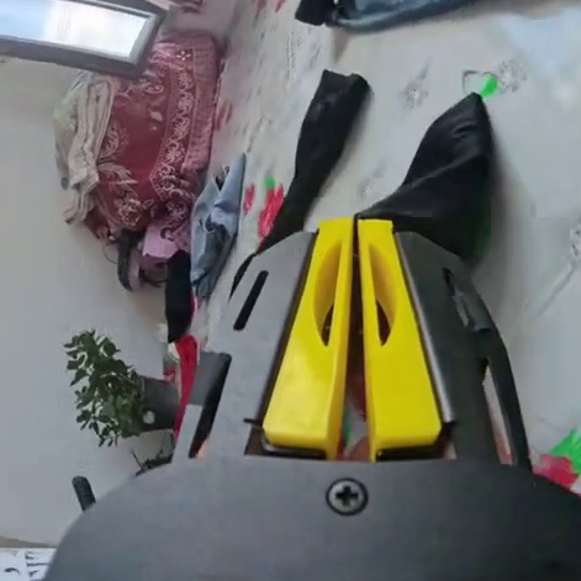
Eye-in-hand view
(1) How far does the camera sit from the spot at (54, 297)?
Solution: Roughly 1518 mm.
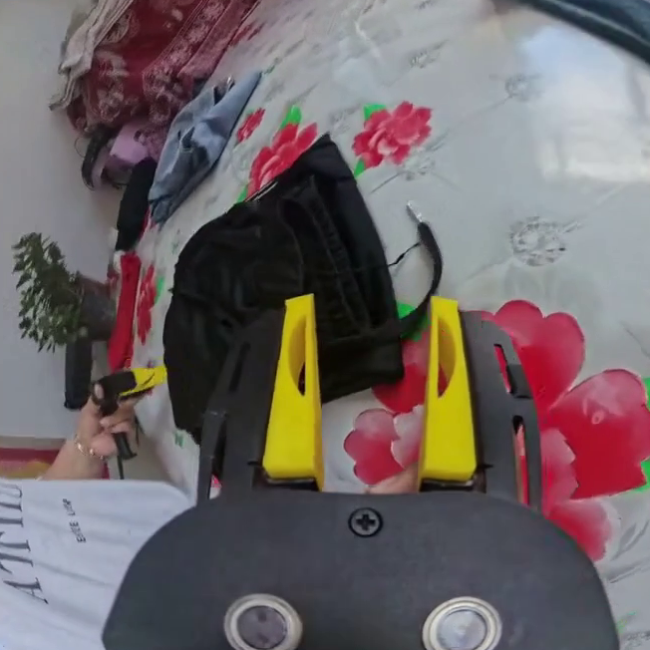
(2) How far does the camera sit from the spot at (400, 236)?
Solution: Roughly 203 mm.
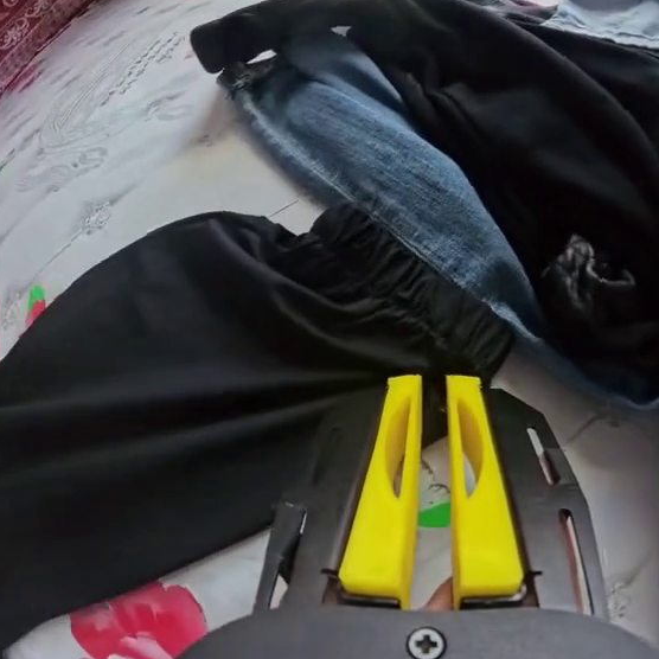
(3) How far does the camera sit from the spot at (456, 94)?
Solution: Roughly 177 mm.
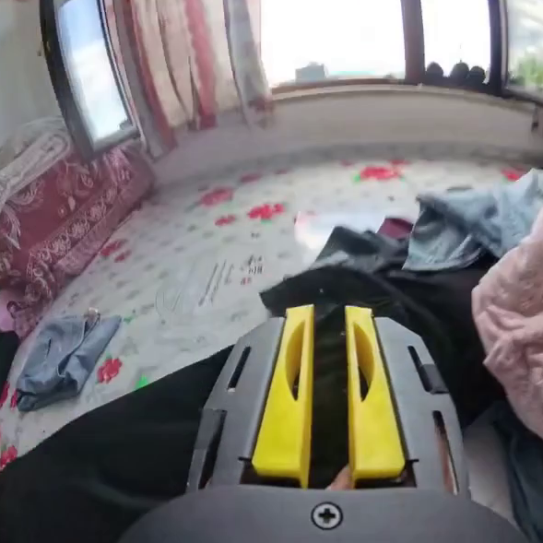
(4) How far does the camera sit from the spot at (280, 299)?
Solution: Roughly 490 mm.
